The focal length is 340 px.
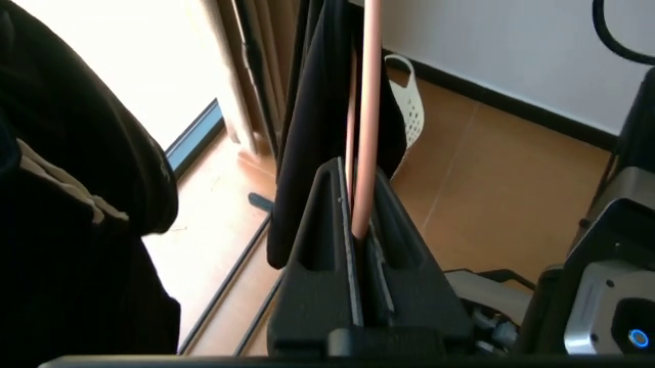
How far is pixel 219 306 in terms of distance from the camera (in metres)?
1.184

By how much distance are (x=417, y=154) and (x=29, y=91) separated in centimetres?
135.4

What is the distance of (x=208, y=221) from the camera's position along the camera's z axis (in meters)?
1.359

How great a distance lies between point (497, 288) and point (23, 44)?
1.123 metres

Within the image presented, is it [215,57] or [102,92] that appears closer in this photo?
[102,92]

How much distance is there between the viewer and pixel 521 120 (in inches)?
61.76

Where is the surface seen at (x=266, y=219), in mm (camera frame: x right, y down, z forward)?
(-227, 137, 1327)

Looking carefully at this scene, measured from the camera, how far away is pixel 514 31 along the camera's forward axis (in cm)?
128.9

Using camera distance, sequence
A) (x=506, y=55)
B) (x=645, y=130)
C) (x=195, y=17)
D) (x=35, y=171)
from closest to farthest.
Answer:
(x=35, y=171) < (x=645, y=130) < (x=195, y=17) < (x=506, y=55)

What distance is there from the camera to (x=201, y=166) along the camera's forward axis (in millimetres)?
1504

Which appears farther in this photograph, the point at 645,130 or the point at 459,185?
the point at 459,185

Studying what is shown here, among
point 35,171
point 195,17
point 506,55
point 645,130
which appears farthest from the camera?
point 506,55

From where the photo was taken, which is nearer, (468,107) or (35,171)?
(35,171)

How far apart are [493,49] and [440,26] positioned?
0.247 m

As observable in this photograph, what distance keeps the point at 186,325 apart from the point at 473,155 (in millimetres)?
1350

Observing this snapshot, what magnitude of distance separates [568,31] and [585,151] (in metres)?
0.570

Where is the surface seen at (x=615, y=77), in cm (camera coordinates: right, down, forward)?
(112.0, -41.5, 124.7)

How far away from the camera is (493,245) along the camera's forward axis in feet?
4.188

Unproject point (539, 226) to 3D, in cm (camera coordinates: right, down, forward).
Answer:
(86.5, 16.5, 130.7)

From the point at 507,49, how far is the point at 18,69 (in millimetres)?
1550

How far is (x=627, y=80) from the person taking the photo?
1236 mm

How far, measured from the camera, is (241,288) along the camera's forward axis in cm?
121.4

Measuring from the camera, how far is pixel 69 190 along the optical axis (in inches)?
13.23
